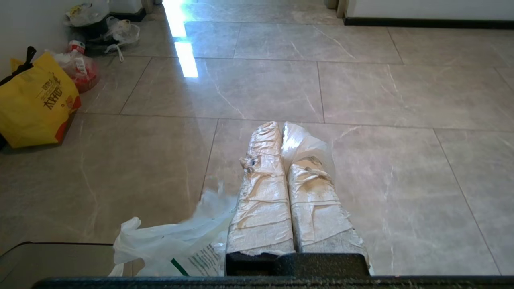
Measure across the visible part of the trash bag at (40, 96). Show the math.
Physical size: about 31.5 cm
Endpoints: (40, 56), (40, 144)
Apparent size = 144 - 56 = 88 px
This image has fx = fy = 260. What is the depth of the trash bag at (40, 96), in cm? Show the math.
Depth = focal length * physical size / apparent size = 260 * 31.5 / 88 = 93.1 cm
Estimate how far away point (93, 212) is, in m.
0.802
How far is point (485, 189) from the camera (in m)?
0.841
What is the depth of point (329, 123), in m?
1.031
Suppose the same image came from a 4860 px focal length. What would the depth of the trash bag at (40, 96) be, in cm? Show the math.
Depth = focal length * physical size / apparent size = 4860 * 31.5 / 88 = 1739.7 cm
